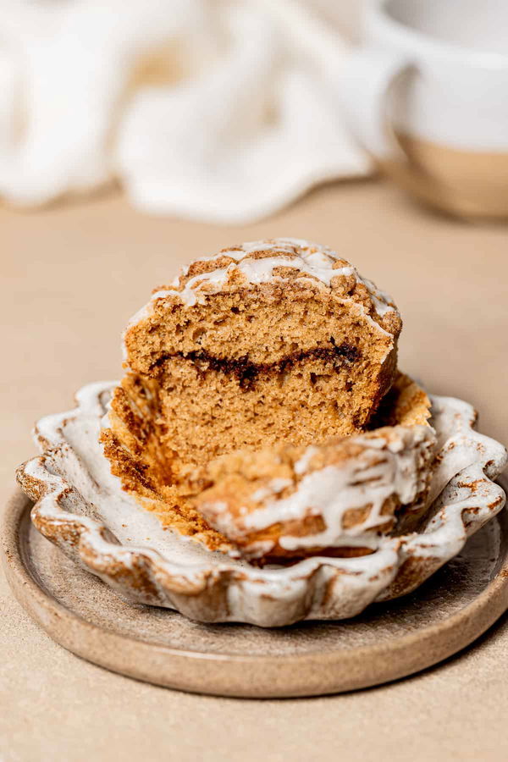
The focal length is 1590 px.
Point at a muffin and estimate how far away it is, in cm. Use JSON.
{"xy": [261, 394], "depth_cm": 42.6}
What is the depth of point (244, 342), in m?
0.420
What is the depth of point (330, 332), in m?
0.415
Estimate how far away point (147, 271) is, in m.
0.623
